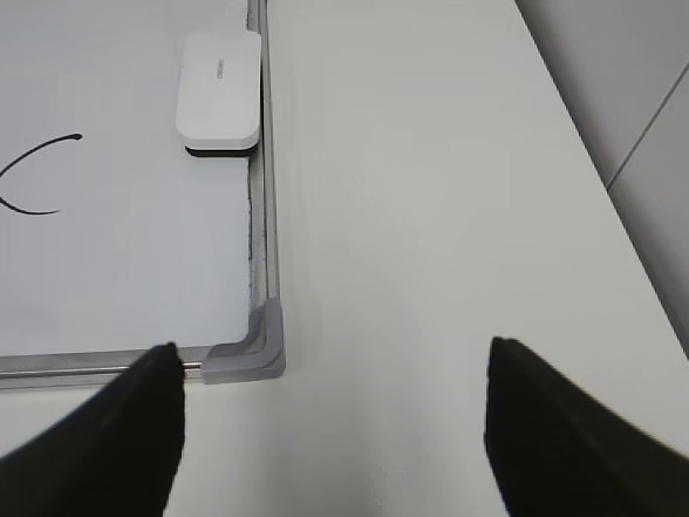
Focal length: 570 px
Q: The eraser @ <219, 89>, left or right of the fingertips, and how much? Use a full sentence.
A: Taken left-right from the claw, the eraser @ <219, 89> is located 0.083 meters left.
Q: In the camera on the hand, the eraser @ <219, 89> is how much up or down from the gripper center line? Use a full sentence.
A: In the gripper frame, the vertical correction needed to align with the eraser @ <219, 89> is 0.008 meters up.
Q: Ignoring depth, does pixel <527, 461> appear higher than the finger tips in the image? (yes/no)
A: No.
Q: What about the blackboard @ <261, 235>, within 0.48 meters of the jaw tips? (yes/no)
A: yes
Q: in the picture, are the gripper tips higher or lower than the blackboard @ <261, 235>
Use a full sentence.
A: In the picture, the gripper tips appear lower than the blackboard @ <261, 235>.
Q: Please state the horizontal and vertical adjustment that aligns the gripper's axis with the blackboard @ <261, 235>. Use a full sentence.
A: Aligning the claw with the blackboard @ <261, 235> in the tool frame takes 0.046 meters left and 0.077 meters down.
